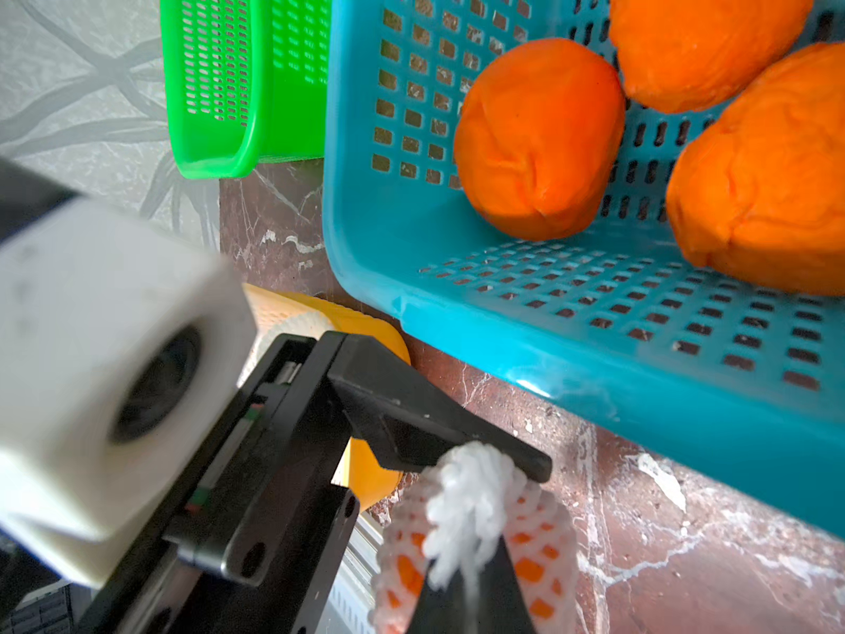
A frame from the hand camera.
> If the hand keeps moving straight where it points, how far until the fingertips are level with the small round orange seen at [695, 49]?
approximately 69 mm
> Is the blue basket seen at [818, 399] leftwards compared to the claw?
no
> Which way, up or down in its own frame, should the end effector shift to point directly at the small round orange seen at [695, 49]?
up
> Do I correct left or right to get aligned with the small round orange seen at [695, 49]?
right
